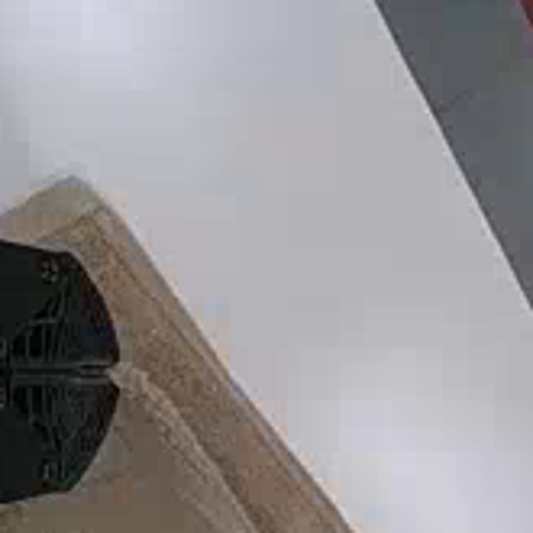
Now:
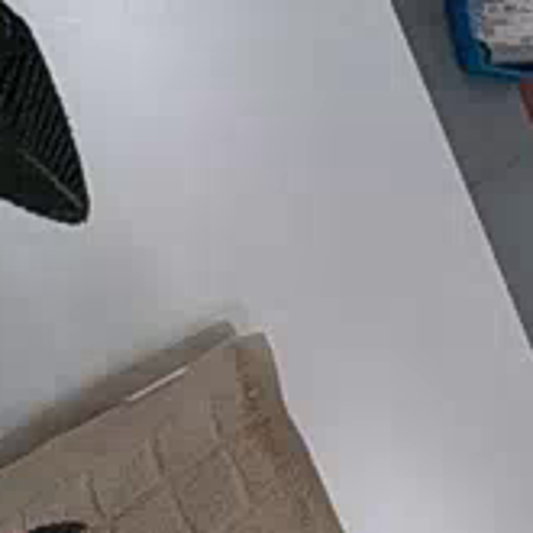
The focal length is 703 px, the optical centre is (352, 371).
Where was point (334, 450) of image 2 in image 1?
[285, 388]
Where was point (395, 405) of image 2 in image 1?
[352, 333]
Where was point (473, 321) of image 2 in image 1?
[435, 233]
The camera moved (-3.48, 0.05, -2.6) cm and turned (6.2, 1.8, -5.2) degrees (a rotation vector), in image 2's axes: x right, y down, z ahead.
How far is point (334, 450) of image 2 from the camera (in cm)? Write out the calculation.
Match in image 1: (285, 388)
Lens distortion: small
Corrected for the turn = (285, 388) rotated by (-6.2, -1.8, 5.2) degrees = (257, 457)
Disparity in x = 257 − 334 = -77 px
Pixels from centre = 257 − 352 = -95 px
Depth = (focal length × move right − pixels from centre × move ahead) / disparity = (703 × (-3.48) − (-95) × (-2.6)) / (-77) = (-2446.44 − 247) / (-77) = -2693.44 / (-77) = 35.0 cm
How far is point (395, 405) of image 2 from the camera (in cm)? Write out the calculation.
Match in image 1: (352, 333)
Lens distortion: small
Corrected for the turn = (352, 333) rotated by (-6.2, -1.8, 5.2) degrees = (330, 408)
Disparity in x = 330 − 395 = -65 px
Pixels from centre = 330 − 352 = -22 px
Depth = (focal length × move right − pixels from centre × move ahead) / disparity = (703 × (-3.48) − (-22) × (-2.6)) / (-65) = (-2446.44 − 57.2) / (-65) = -2503.64 / (-65) = 38.5 cm
